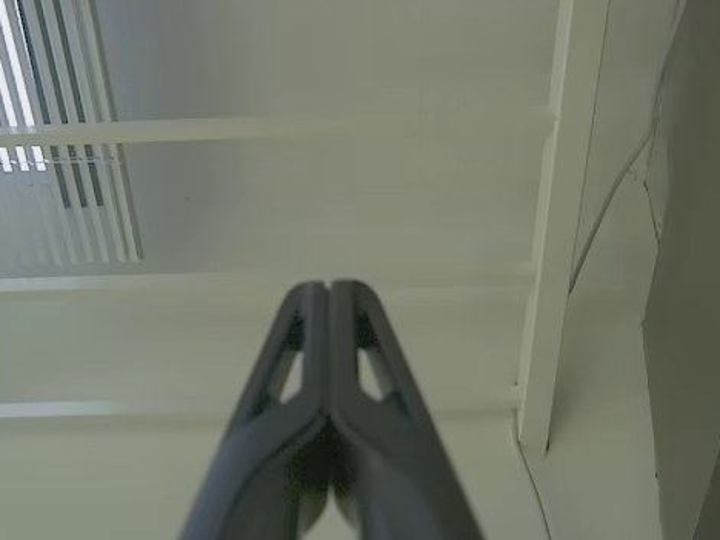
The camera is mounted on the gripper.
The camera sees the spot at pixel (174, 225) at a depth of 109.4 centimetres.
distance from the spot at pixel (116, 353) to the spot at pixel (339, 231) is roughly 36.9 centimetres
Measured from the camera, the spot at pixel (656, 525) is 103.2 centimetres away.
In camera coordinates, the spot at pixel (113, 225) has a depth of 104.4 centimetres.
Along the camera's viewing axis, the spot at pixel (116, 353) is 107.3 centimetres out.
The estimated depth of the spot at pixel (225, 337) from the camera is 107.5 centimetres.
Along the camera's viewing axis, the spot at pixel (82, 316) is 108.8 centimetres out.
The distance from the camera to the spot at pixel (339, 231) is 110.4 centimetres.
